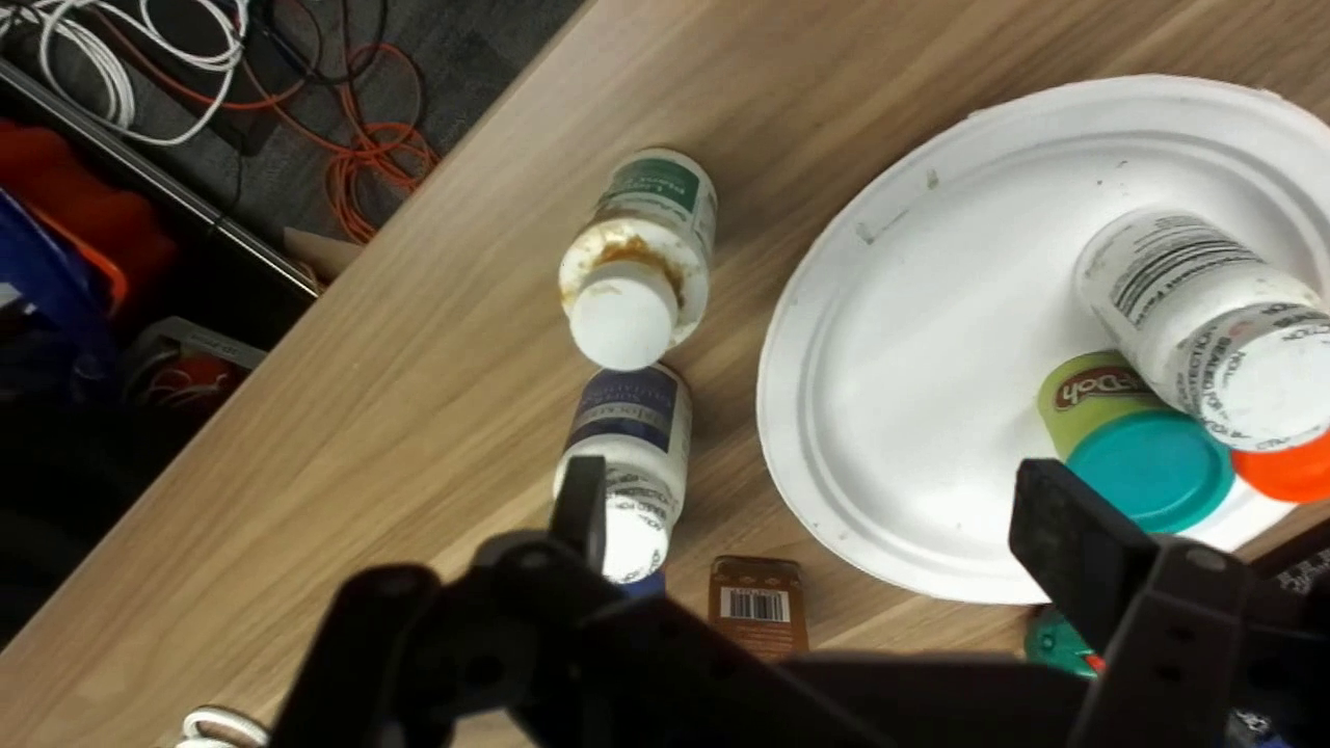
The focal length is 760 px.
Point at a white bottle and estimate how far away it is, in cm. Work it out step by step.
Position in the image: (635, 268)
Endpoints: (585, 227), (707, 298)
Span in the image = sqrt((707 - 585)**2 + (298 - 227)**2) = 141 px
Physical span ~ 3.8 cm
Depth = focal length * physical span / span in the image = 760 * 3.8 / 141 = 20.5 cm
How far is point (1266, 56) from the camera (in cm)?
23.4
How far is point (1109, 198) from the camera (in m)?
0.255
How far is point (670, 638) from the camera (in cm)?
8.9
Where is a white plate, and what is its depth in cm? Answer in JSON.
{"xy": [930, 318], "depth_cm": 28.2}
